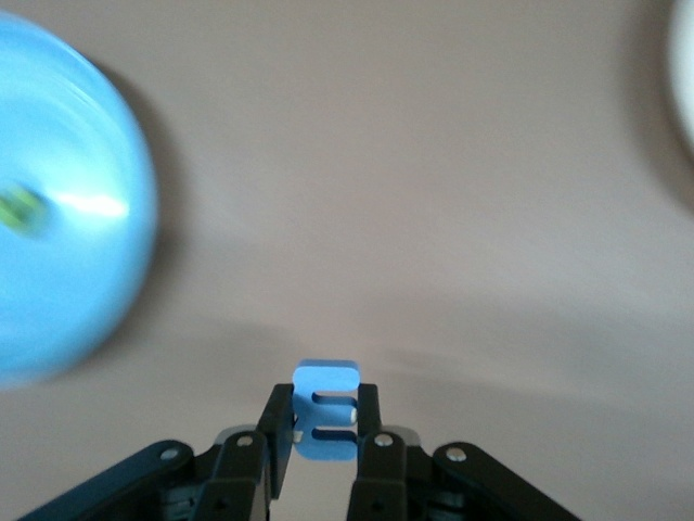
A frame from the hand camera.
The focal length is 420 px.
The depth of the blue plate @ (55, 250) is 239 mm.
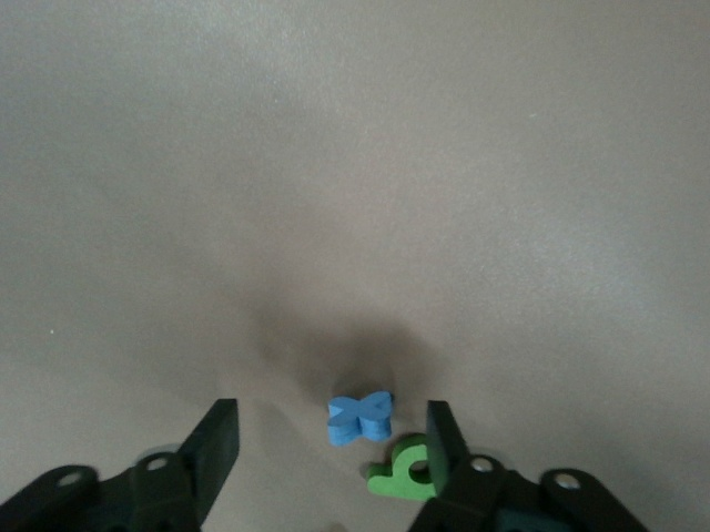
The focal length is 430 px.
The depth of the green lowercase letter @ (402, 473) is 162 mm.
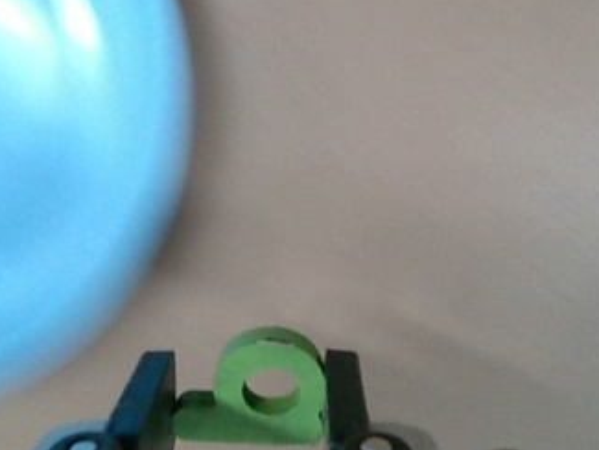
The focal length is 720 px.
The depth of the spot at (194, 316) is 242 mm.
